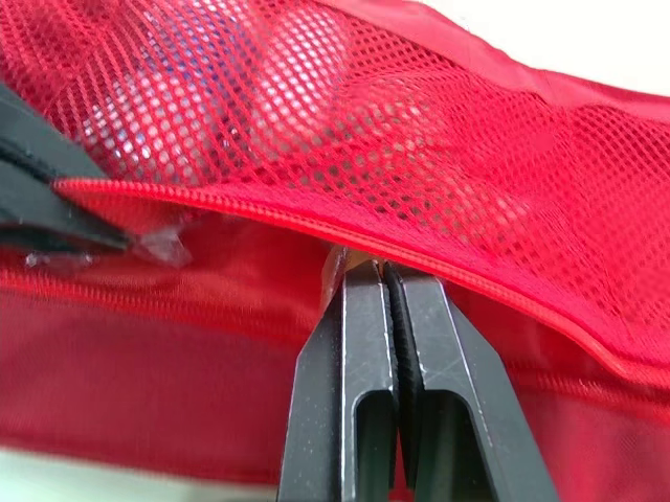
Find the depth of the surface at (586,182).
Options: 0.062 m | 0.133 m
0.133 m
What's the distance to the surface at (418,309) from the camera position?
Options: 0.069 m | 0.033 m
0.069 m
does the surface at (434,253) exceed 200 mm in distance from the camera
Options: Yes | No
No
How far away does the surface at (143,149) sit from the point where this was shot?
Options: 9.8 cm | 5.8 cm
9.8 cm
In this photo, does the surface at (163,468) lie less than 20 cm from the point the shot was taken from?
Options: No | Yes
Yes
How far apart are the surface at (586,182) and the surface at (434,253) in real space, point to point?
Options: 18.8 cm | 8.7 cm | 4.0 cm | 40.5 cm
8.7 cm
